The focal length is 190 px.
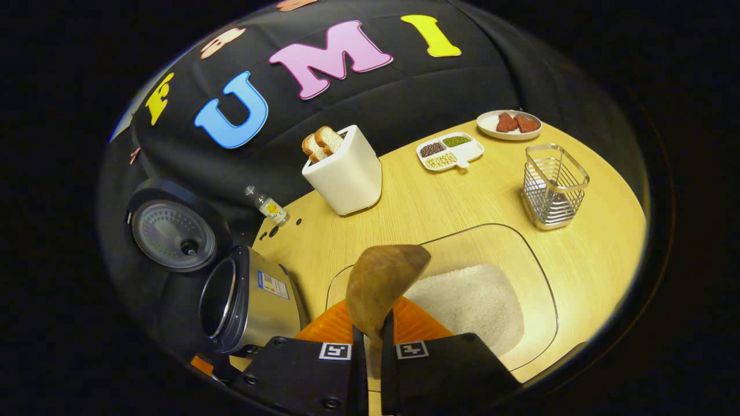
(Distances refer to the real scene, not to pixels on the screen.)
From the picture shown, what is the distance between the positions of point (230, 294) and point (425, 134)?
0.774 metres

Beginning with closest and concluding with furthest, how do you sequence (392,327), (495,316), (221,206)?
(392,327), (495,316), (221,206)

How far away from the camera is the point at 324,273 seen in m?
0.352

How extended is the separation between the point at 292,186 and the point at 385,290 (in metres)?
0.737

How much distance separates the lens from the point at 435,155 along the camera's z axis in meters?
0.430

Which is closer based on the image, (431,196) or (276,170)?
(431,196)

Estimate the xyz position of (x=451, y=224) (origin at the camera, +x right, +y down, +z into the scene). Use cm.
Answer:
(13.4, 2.4, 29.2)

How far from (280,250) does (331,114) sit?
52.9 cm

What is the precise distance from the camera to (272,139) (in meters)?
0.566

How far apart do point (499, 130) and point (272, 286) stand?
0.649m

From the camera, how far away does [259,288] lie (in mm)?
205

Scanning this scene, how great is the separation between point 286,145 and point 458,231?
637 millimetres

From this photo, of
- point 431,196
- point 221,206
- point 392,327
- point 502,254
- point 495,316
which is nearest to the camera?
point 392,327

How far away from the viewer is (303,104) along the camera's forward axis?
0.501 m

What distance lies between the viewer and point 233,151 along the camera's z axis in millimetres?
534

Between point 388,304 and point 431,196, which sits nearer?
point 388,304

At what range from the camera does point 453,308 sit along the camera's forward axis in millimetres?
170

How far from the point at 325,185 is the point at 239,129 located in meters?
0.498

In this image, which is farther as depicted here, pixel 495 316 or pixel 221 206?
pixel 221 206

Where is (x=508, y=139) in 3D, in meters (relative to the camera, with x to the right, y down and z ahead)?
(0.343, -0.205, 0.335)

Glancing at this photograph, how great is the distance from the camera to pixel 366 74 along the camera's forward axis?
458 mm

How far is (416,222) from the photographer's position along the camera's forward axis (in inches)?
13.22

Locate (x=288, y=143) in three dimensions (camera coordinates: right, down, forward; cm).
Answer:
(-30.5, -28.3, 58.9)
